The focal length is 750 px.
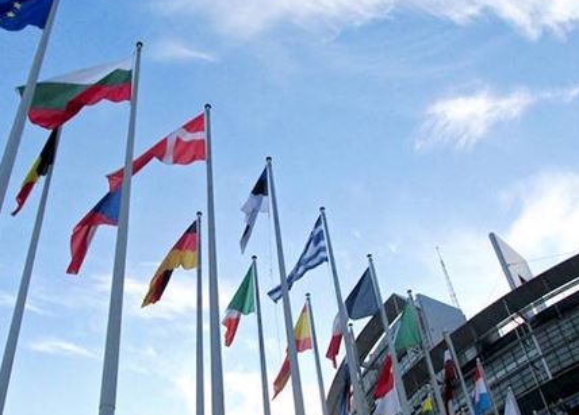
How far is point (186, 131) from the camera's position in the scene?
754 inches

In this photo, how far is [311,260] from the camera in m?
22.0

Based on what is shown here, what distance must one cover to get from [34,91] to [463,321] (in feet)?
178

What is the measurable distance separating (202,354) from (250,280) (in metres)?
4.10

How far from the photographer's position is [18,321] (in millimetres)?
13771

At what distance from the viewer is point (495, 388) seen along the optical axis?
52.5 meters

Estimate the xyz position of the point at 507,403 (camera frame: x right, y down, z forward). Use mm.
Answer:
(7677, 6905, 26315)

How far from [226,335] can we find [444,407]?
9664mm

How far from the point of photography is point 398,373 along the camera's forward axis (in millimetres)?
21277

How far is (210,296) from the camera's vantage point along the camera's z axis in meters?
16.9

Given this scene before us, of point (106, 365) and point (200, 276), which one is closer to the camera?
point (106, 365)

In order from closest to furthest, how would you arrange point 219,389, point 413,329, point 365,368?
point 219,389, point 413,329, point 365,368

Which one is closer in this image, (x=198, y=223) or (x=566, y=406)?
(x=198, y=223)

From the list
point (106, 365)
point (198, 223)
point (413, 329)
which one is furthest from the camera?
point (413, 329)

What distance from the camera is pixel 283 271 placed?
19.3m

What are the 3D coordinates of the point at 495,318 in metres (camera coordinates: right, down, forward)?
(14.99, 8.09, 54.72)

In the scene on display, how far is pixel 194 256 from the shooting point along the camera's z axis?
1945 cm

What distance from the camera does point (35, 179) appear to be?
54.7ft

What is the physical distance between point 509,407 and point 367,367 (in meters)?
22.0

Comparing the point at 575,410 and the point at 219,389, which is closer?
the point at 219,389

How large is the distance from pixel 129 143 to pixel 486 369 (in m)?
44.6

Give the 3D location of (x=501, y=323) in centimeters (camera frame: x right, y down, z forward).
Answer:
(1532, 845, 5450)

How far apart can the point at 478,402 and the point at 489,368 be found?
99.4 ft
